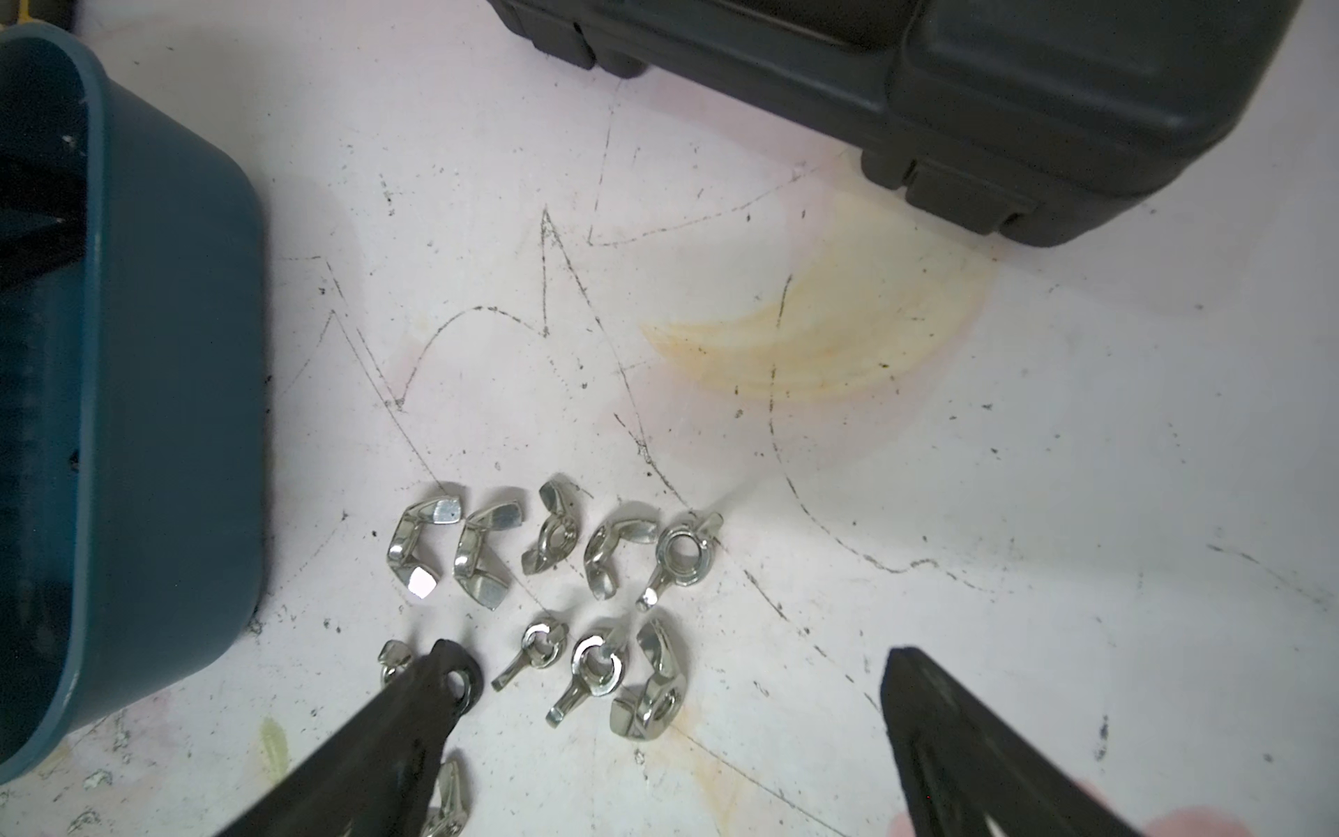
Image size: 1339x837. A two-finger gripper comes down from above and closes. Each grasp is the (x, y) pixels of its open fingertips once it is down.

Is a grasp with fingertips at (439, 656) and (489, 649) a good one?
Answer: Yes

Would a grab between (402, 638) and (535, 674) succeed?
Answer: No

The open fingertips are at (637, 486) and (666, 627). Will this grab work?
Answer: Yes

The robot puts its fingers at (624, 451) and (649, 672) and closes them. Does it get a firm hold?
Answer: No

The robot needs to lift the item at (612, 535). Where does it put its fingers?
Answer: [[646, 485], [651, 635]]

